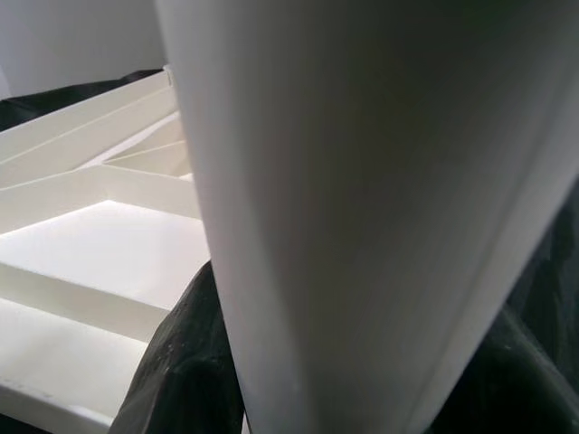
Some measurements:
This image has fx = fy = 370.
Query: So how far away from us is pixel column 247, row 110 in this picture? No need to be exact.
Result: ~5 centimeters
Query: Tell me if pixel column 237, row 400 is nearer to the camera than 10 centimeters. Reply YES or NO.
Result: YES
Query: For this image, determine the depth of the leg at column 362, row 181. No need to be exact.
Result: ~5 centimeters
